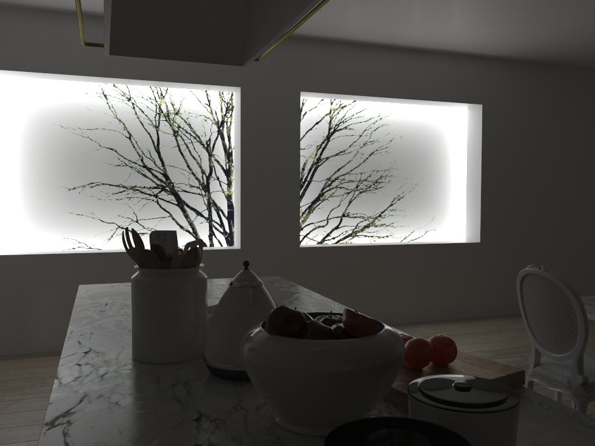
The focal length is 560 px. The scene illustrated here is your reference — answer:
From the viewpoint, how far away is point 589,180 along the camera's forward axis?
18.2ft

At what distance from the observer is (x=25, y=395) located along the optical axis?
313cm

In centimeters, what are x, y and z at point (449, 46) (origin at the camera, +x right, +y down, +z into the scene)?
(129, -149, 474)

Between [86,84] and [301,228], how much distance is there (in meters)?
2.11

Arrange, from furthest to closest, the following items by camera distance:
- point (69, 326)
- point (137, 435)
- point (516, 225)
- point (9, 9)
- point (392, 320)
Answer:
1. point (516, 225)
2. point (392, 320)
3. point (9, 9)
4. point (69, 326)
5. point (137, 435)

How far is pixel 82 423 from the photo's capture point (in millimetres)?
927

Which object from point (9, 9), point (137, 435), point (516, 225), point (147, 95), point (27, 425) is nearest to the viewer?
point (137, 435)

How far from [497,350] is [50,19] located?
392 centimetres

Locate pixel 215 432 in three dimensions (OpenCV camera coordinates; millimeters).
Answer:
(-129, 328, 891)

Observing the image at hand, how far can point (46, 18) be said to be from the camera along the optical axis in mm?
3917

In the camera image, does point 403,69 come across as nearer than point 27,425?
No

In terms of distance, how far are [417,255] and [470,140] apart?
125 cm

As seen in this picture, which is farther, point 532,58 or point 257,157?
point 532,58

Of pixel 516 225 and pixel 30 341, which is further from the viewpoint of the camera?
pixel 516 225

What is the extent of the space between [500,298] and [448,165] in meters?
1.36

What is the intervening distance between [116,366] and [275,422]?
47 centimetres

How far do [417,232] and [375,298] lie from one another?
0.93 m

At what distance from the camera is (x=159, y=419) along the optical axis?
37.1 inches

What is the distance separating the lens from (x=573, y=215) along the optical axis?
5.51 m

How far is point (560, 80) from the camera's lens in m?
5.39

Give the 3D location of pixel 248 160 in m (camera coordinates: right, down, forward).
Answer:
(-0.38, -0.49, 4.43)

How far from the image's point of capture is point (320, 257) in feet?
15.3

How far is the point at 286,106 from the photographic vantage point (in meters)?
4.51
